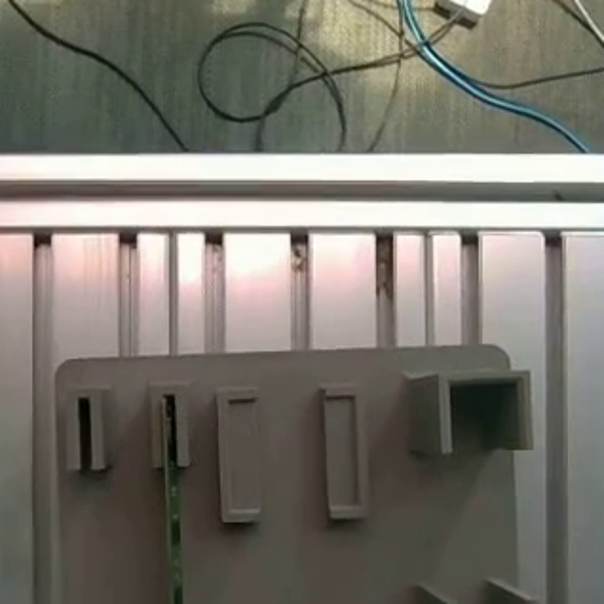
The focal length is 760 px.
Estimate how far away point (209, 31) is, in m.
1.196
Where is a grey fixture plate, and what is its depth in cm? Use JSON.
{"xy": [306, 565], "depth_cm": 34.0}
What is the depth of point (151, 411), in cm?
33.5
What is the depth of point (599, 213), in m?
0.351
